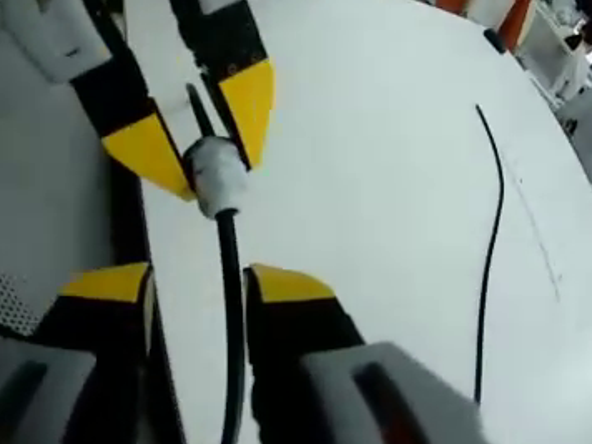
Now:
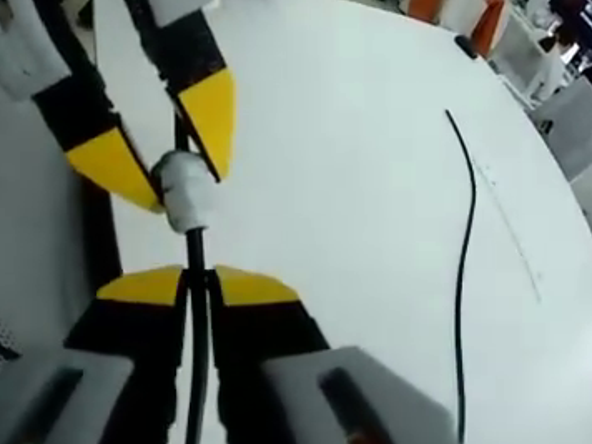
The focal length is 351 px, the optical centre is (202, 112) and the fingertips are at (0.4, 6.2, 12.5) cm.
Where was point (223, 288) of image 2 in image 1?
[261, 285]
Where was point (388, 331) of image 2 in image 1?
[413, 329]
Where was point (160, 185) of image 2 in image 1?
[192, 169]
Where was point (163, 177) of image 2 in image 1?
[195, 160]
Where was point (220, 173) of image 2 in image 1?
[252, 162]
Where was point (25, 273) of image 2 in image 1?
[50, 261]
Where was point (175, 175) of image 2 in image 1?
[207, 159]
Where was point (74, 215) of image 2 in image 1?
[101, 201]
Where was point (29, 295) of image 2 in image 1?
[53, 283]
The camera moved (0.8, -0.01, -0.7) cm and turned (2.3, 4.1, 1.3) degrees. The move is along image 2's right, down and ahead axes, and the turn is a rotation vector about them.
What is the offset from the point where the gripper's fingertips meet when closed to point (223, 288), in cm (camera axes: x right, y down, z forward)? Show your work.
Same point in image 1: (261, 285)
Lens distortion: too large to triangulate
Depth by eye ≈ 9.3 cm
Right of the camera ≈ 0.6 cm
Down from the camera ≈ 5.2 cm
Offset = (right, down, depth) − fingertips = (0.6, 5.2, 9.3) − (0.4, 6.2, 12.5) = (0.2, -1.0, -3.2) cm
Is that point where the fingertips would close? maybe
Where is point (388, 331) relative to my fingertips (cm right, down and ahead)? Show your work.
Same point in image 1: (413, 329)
Lens distortion: too large to triangulate
Depth by eye ≈ 24.0 cm
Right of the camera ≈ 16.9 cm
Down from the camera ≈ 20.0 cm
Offset = (right, down, depth) − fingertips = (16.9, 20.0, 24.0) − (0.4, 6.2, 12.5) = (16.5, 13.8, 11.5) cm
Is that point where the fingertips would close? no
